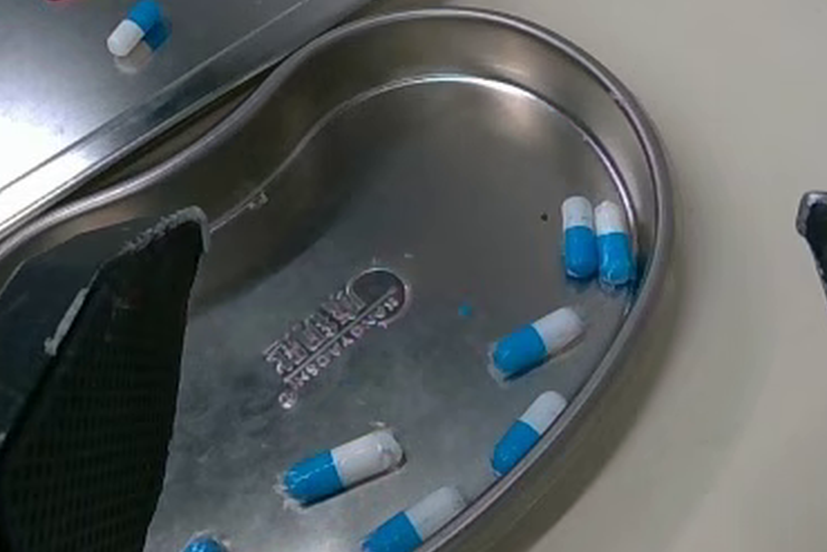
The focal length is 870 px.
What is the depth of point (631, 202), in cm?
20.3
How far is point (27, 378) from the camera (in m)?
0.063
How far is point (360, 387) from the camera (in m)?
0.191
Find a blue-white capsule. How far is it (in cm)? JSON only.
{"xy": [548, 405], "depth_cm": 17.9}
